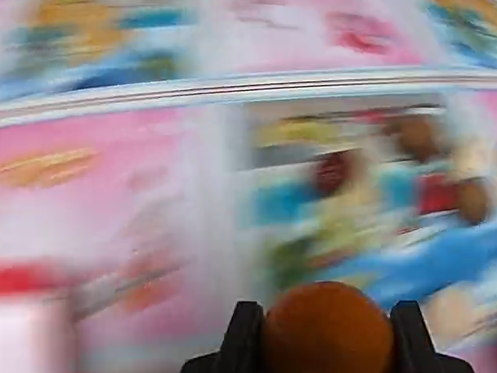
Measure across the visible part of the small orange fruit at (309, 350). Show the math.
Actual span ≈ 2.8 cm
Edge pixels: (262, 350), (391, 350)
Span in pixels = 391 - 262 = 129 px
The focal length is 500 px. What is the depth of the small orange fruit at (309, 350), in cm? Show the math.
Distance from the camera = focal length × actual span / span in pixels = 500 × 2.8 / 129 = 10.9 cm
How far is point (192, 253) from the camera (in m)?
0.209
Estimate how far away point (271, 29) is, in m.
0.306
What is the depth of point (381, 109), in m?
0.274
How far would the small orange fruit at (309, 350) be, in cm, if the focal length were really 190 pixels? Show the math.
Distance from the camera = focal length × actual span / span in pixels = 190 × 2.8 / 129 = 4.1 cm
